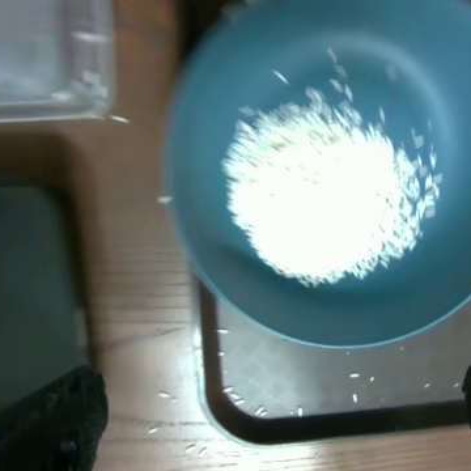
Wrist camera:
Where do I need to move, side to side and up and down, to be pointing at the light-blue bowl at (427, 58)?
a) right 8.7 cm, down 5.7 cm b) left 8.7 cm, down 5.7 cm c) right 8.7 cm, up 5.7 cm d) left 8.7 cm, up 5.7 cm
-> c
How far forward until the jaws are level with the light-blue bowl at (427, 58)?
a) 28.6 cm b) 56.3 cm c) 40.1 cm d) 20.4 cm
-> d
